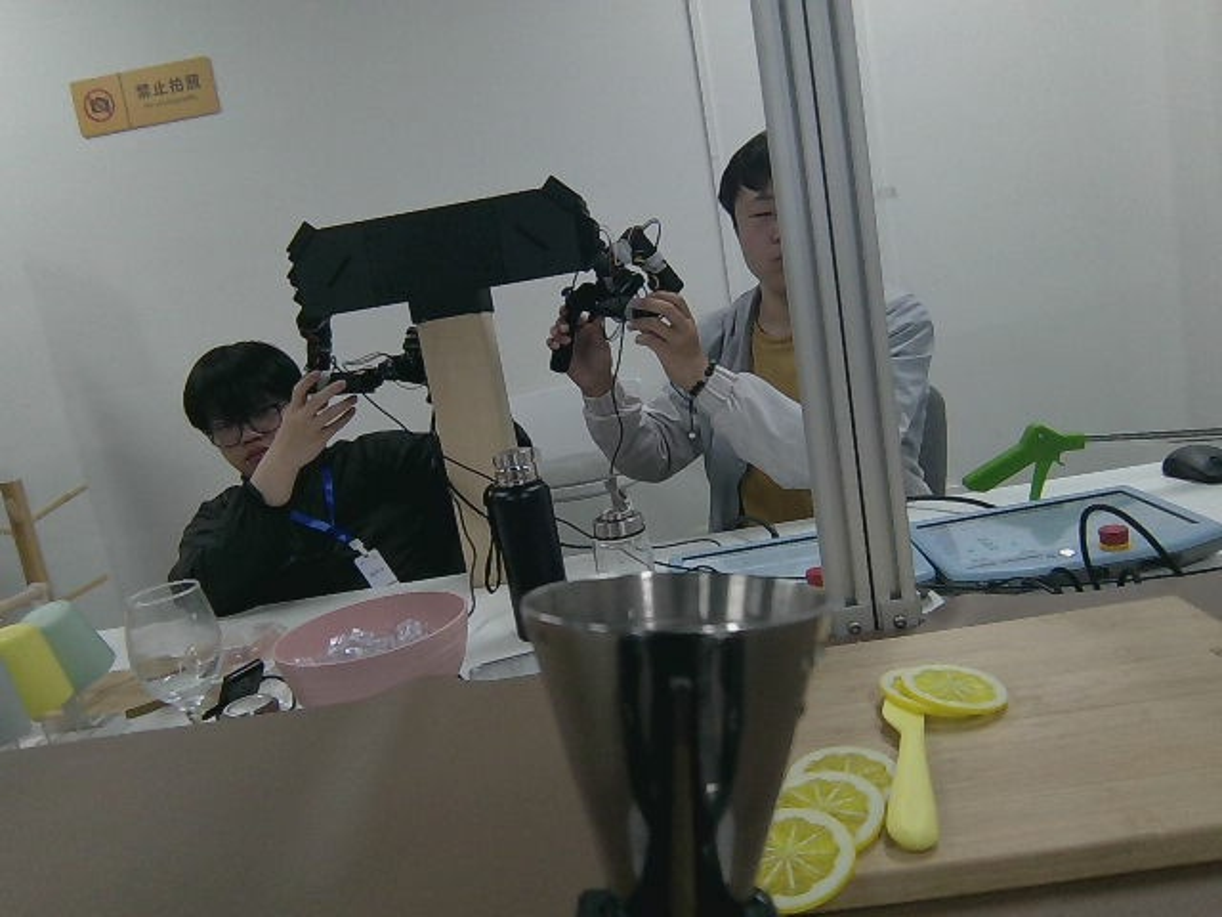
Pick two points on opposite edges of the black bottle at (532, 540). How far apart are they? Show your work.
True size: about 6.9 cm
Edge pixels: (498, 548), (556, 536)
Size in pixels = sqrt((556 - 498)^2 + (548 - 536)^2) = 59 px
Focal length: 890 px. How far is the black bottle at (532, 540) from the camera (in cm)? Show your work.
Distance = focal length * true size / size in pixels = 890 * 6.9 / 59 = 104.1 cm
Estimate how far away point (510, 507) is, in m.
1.02
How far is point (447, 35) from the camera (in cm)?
242.5
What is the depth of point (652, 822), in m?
0.13
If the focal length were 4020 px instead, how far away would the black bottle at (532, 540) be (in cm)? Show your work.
Distance = focal length * true size / size in pixels = 4020 * 6.9 / 59 = 470.1 cm
